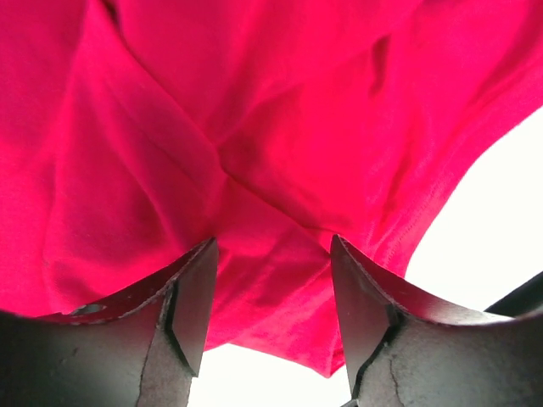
[INFO] the point at (x=425, y=68) depth (from camera) (cm): 15.0
[INFO] real distance the point at (x=343, y=79) to the point at (x=157, y=264) (cm): 11.6
[INFO] camera depth of the point at (x=467, y=141) (cm): 16.8
[INFO] measured depth of the point at (x=157, y=264) (cm): 14.9
[INFO] range to the point at (x=96, y=248) (cm): 13.8
[INFO] the point at (x=116, y=197)–the point at (x=96, y=248) distance (cm): 2.3
[INFO] the point at (x=116, y=197) distance to camera (cm): 13.7
